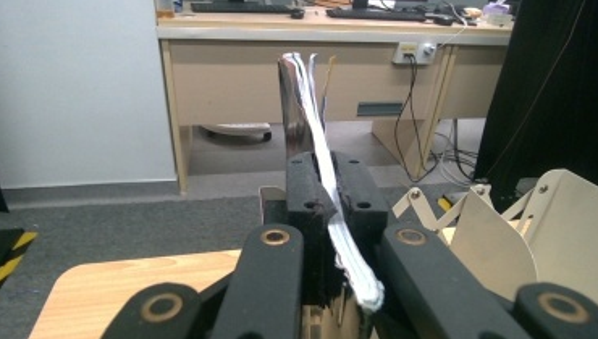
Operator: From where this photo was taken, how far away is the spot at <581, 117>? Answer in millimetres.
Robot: 1364 mm.
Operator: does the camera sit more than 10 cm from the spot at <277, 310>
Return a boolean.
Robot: False
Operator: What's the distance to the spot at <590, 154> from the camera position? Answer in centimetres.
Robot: 139.8 cm.
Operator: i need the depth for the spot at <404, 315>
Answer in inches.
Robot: 2.6 in.
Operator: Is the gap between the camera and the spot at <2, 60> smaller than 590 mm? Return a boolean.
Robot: False
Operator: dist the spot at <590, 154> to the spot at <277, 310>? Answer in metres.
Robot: 1.765 m.
